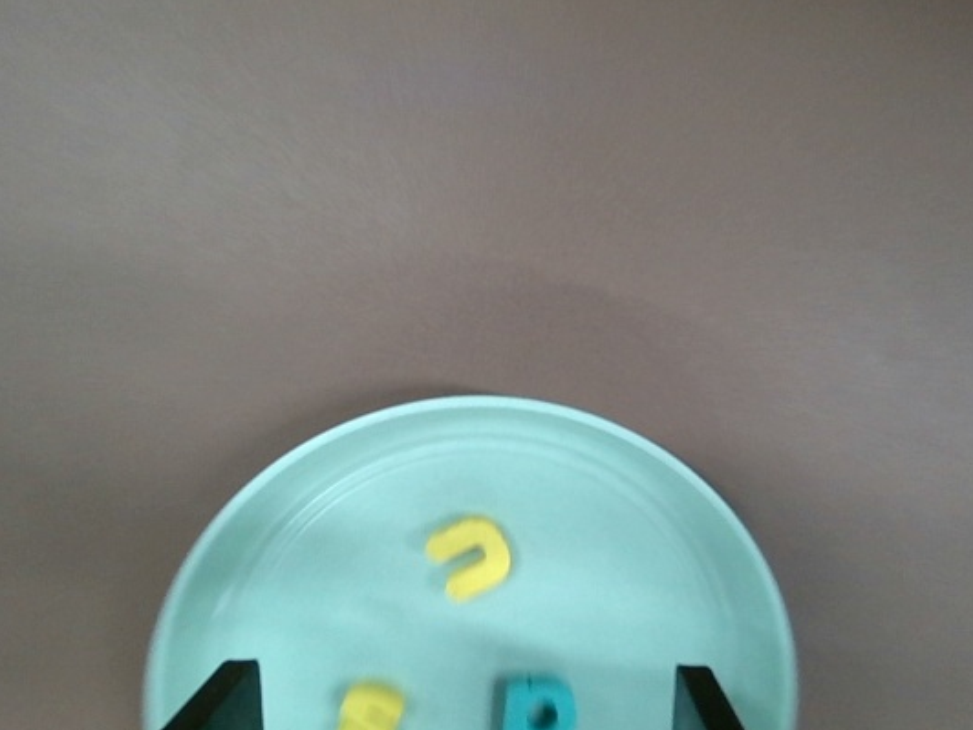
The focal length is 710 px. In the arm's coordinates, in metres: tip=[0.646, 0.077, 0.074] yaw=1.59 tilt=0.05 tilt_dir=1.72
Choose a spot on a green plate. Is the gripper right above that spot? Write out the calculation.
Green plate: at (639, 577)
Spot straight below the gripper: (474, 582)
Error right in the image: about 0.055 m
Error up in the image: about 0.000 m
Image right, in the arm's axes = (cos(yaw), sin(yaw)) = (cos(1.59), sin(1.59)) = (-0.019, 1.000)
Image up, in the arm's axes = (-sin(yaw), cos(yaw)) = (-1.000, -0.019)
Move = error right * image right + error up * image up = 0.055 * (-0.019, 1.000) + 0.000 * (-1.000, -0.019) = (-0.001, 0.055) m
New position = tip + move = (0.646, 0.077) + (-0.001, 0.055) = (0.645, 0.132) m
Distance to move = sqrt((-0.001)^2 + 0.055^2) = 0.055 m
Lined up (within 0.02 m)? 0.055 >= 0.02, so no
